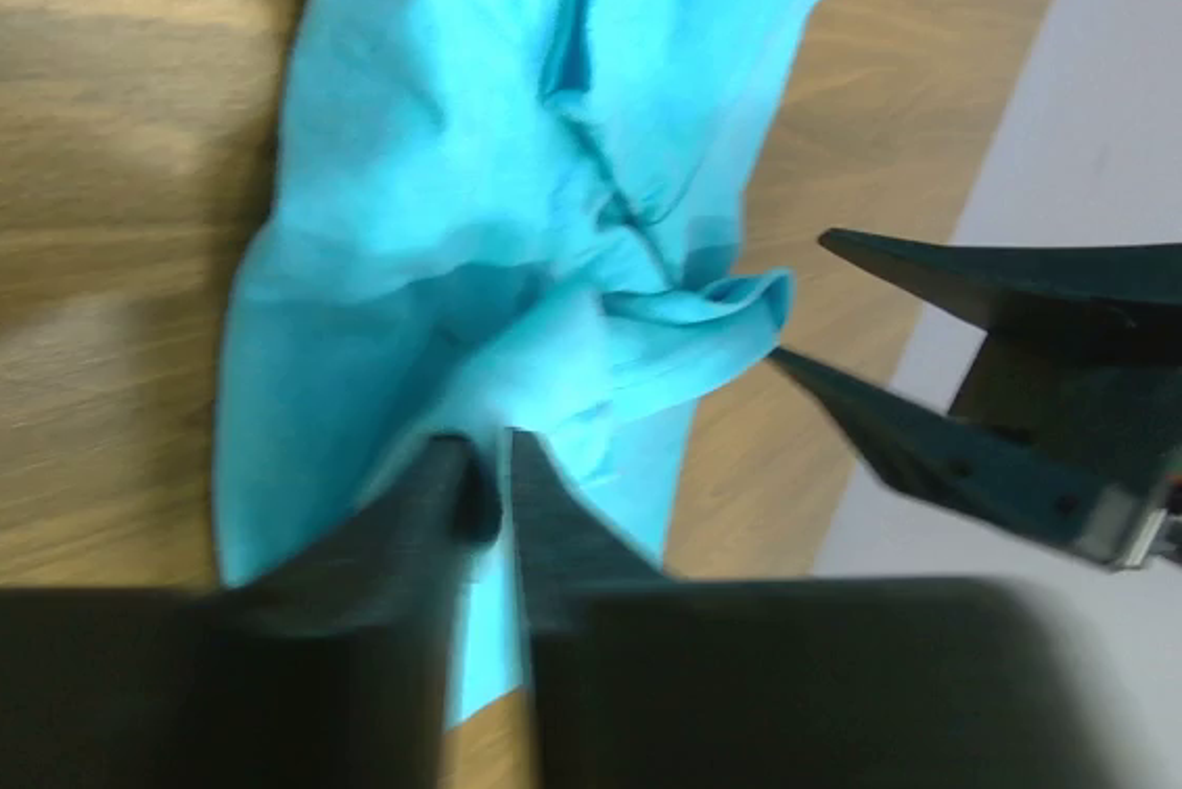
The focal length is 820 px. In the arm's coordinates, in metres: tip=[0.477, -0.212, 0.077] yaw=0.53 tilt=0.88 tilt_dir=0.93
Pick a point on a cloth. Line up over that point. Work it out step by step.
Cloth: pixel (551, 28)
Going straight down, the gripper lands at: (444, 417)
Offset right in the picture ~ 0.072 m
Offset up in the picture ~ 0.054 m
Picture right, in the arm's axes = (cos(yaw), sin(yaw)) = (cos(0.53), sin(0.53)) = (0.863, 0.506)
Picture up, in the arm's axes = (-sin(yaw), cos(yaw)) = (-0.506, 0.863)
Move = offset right * picture right + offset up * picture up = 0.072 * (0.863, 0.506) + 0.054 * (-0.506, 0.863) = (0.035, 0.083) m
Goal = tip + move = (0.477, -0.212) + (0.035, 0.083) = (0.512, -0.129) m
Length of the move = sqrt(0.035**2 + 0.083**2) = 0.090 m
Lined up already (within 0.02 m)? 0.090 >= 0.02, so no
